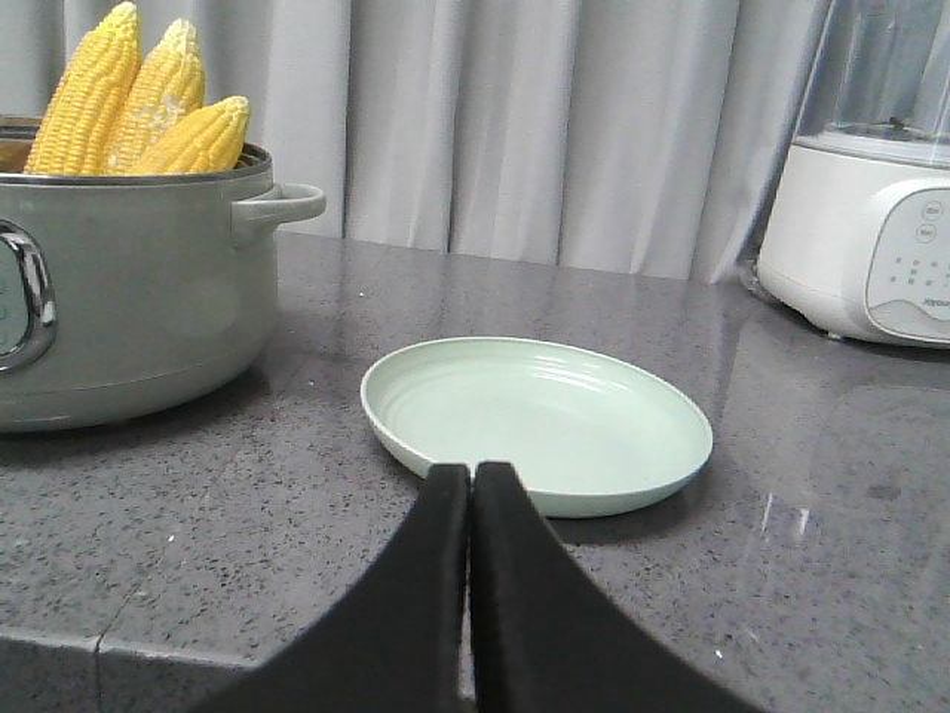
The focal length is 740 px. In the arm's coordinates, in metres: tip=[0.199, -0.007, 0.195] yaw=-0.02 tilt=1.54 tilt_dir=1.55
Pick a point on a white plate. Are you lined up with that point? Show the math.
White plate: at (601, 438)
Spot straight below the gripper: below the image
Offset right in the image ≈ 0.089 m
Offset up in the image ≈ 0.271 m
Image right, in the arm's axes = (cos(yaw), sin(yaw)) = (cos(-0.02), sin(-0.02)) = (1.000, -0.020)
Image up, in the arm's axes = (-sin(yaw), cos(yaw)) = (0.020, 1.000)
Move = offset right × image right + offset up × image up = 0.089 × (1.000, -0.020) + 0.271 × (0.020, 1.000) = (0.094, 0.269) m
Goal = tip + move = (0.199, -0.007) + (0.094, 0.269) = (0.293, 0.262) m
Distance to move = √(0.094² + 0.269²) = 0.285 m
Lined up (within 0.02 m)? 0.285 ≥ 0.02, so no
